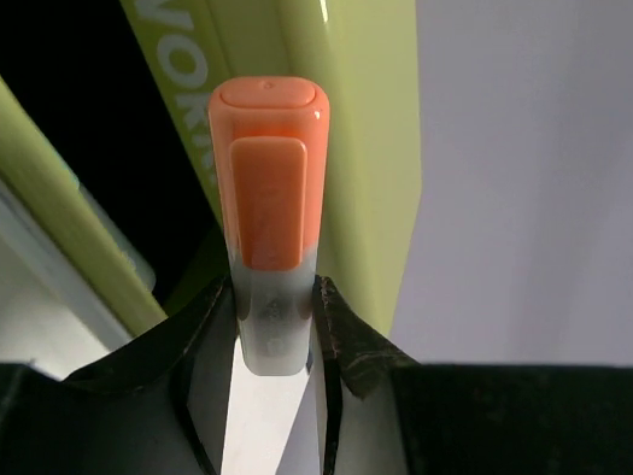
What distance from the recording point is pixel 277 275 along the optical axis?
12.1cm

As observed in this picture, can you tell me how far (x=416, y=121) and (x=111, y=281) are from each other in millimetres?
209

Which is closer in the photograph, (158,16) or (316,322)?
(316,322)

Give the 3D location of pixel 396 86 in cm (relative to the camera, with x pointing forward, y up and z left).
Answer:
(22.1, 7.0, -3.7)

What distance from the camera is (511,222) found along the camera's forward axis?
1.808 feet

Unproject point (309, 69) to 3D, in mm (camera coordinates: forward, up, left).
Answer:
(137, 49, 2)

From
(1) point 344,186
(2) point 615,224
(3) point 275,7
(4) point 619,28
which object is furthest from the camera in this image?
(2) point 615,224

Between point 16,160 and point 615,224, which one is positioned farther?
point 615,224

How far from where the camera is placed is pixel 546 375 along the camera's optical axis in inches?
1.35

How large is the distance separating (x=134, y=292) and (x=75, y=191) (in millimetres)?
42

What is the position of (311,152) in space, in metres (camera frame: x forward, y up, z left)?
(0.094, 0.017, 0.001)

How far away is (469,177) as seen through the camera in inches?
20.82

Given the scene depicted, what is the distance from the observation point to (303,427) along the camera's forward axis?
80.0 cm

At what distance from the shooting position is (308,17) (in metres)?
0.128

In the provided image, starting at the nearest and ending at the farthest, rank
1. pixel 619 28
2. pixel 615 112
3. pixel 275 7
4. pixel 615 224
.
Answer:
pixel 275 7, pixel 619 28, pixel 615 112, pixel 615 224

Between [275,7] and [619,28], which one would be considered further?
[619,28]

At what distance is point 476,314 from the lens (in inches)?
26.59

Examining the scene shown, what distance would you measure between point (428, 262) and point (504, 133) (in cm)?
21.1

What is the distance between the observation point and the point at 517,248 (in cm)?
57.5

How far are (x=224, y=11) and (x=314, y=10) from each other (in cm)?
2.5

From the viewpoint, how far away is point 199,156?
17.2 cm

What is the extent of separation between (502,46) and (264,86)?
15.87 inches

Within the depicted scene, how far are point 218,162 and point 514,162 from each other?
0.465 m
